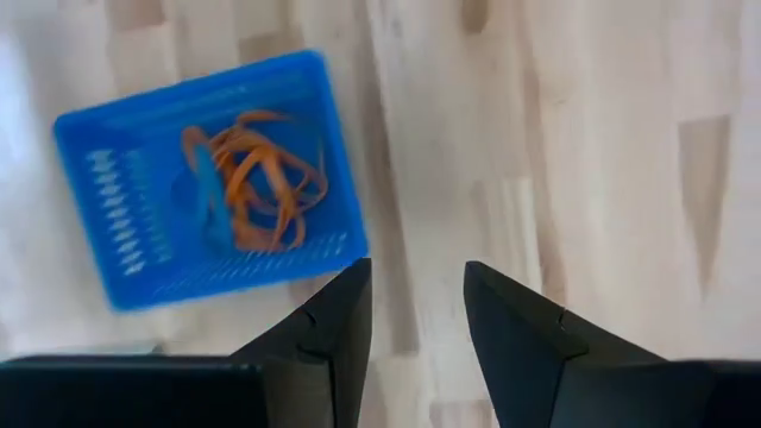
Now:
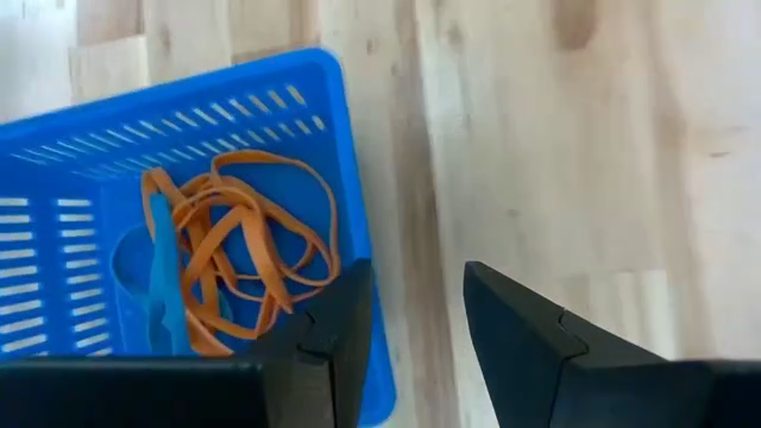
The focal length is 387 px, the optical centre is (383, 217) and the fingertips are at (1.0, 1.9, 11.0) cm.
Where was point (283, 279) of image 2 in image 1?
[290, 198]
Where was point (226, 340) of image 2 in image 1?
[257, 239]
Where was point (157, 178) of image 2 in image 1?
[195, 134]
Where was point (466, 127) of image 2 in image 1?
[406, 89]
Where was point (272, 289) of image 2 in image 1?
[285, 205]
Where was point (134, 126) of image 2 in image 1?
[180, 104]
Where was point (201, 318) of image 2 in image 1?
[240, 225]
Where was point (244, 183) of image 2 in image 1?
[258, 135]
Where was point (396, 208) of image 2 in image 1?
[361, 141]
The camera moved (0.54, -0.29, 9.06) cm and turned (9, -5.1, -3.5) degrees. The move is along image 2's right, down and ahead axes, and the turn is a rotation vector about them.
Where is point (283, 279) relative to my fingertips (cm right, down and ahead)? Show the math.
Match in image 1: (290, 198)
Lens distortion: small
With the camera's turn undone = (290, 198) rotated by (-9, 5.1, 3.5) degrees = (325, 254)
Shift in x = 325 - 283 = 42 px
Pixels from centre = 325 - 383 = -58 px
Depth = (focal length * move right - pixels from centre * move ahead) / shift = (387 * 0.54 - (-58) * 9.06) / 42 = (208.98 - (-525.48)) / 42 = 734.46 / 42 = 17.5 cm
Right of the camera = (x - centre x) * depth / focal length = (283 - 383) * 17.5 / 387 = -4.5 cm
Down from the camera = (y - centre y) * depth / focal length = (279 - 217) * 17.5 / 387 = 2.8 cm
Offset = (right, down, depth) - fingertips = (-4.5, 2.8, 17.5) - (1.0, 1.9, 11.0) = (-5.5, 0.9, 6.5) cm
Between the fingers? no
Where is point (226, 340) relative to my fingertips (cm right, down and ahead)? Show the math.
Match in image 1: (257, 239)
Lens distortion: small
With the camera's turn undone = (257, 239) rotated by (-9, 5.1, 3.5) degrees = (289, 293)
Shift in x = 289 - 226 = 63 px
Pixels from centre = 289 - 383 = -94 px
Depth = (focal length * move right - pixels from centre * move ahead) / shift = (387 * 0.54 - (-94) * 9.06) / 63 = (208.98 - (-851.64)) / 63 = 1060.62 / 63 = 16.8 cm
Right of the camera = (x - centre x) * depth / focal length = (226 - 383) * 16.8 / 387 = -6.8 cm
Down from the camera = (y - centre y) * depth / focal length = (340 - 217) * 16.8 / 387 = 5.3 cm
Offset = (right, down, depth) - fingertips = (-6.8, 5.3, 16.8) - (1.0, 1.9, 11.0) = (-7.8, 3.4, 5.8) cm
Between the fingers? no
